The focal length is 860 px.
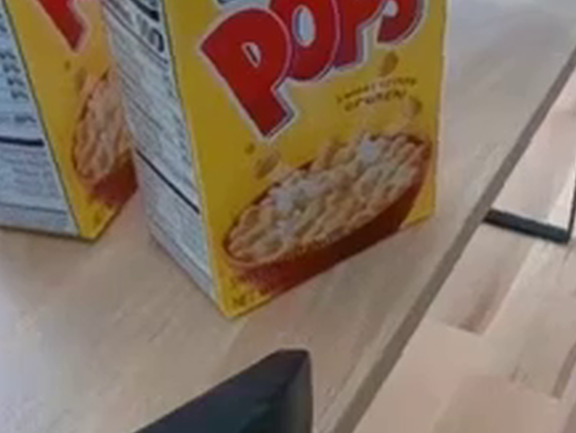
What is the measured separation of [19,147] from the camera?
0.783ft

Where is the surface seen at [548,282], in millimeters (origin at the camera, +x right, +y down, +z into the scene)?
(137, 35, 439)

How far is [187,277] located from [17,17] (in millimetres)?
77

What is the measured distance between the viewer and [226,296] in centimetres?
22.7

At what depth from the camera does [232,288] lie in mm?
226

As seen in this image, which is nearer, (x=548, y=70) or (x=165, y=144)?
(x=165, y=144)

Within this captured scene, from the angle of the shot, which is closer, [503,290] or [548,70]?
[548,70]

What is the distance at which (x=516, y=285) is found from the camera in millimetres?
439

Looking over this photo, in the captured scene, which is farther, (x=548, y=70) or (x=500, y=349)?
(x=500, y=349)

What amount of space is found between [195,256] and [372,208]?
0.049 metres

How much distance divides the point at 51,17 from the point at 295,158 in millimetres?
69

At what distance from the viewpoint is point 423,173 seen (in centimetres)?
24.2

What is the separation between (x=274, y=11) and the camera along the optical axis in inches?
7.45

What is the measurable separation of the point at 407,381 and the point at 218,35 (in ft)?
0.817

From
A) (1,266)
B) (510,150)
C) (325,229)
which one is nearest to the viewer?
(325,229)

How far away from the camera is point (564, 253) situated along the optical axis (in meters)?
0.455

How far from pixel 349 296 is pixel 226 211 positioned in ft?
0.142

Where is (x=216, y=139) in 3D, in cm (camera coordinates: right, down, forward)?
(-1.5, -1.7, 20.1)

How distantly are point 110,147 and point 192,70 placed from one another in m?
0.076

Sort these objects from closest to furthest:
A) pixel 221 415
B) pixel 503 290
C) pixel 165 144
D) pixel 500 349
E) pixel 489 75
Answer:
pixel 221 415 < pixel 165 144 < pixel 489 75 < pixel 500 349 < pixel 503 290

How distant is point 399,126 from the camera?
0.744ft

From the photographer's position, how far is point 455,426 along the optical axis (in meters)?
0.373

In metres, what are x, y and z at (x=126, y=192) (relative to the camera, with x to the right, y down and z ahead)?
(-0.046, -0.007, 0.271)
